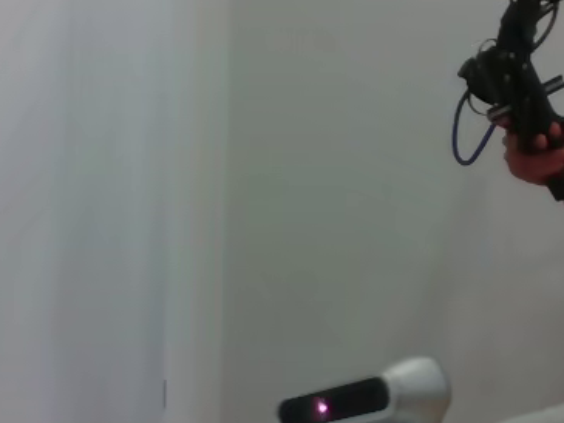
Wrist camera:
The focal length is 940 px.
<question>Distance from camera: which is greater, pixel (144, 161) or pixel (294, 119)?</question>
<answer>Pixel (294, 119).</answer>
<question>What is the depth value of pixel (87, 411)?</question>
<answer>1.11 m.</answer>
<question>Work out which of pixel (298, 366) and pixel (115, 230) is closer to the camera.</question>
<answer>Pixel (115, 230).</answer>
<question>please estimate depth for pixel (331, 161)</question>
<answer>1.84 m.</answer>
<question>Checking: how far is pixel (84, 201) from my camera right now?</question>
<answer>1.10 m.</answer>
